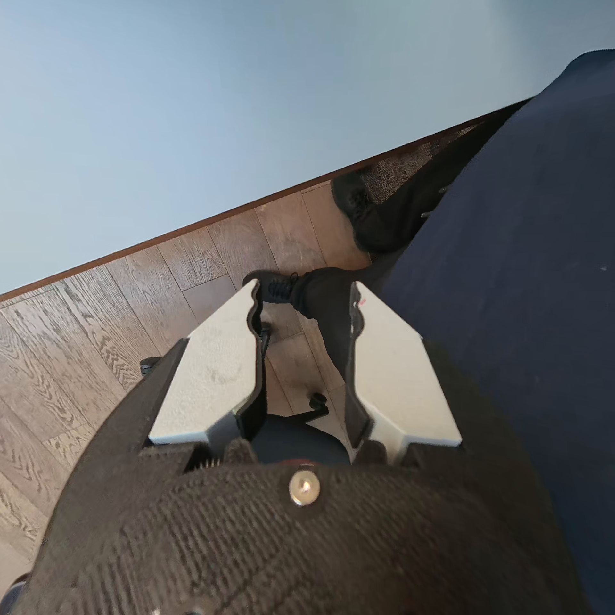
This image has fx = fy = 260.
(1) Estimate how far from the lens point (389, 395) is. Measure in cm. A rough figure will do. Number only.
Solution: 7
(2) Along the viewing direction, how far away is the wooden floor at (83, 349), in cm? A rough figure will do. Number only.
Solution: 86
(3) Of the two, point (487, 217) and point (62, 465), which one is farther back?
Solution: point (62, 465)
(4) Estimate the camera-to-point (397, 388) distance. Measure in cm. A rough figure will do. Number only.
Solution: 7
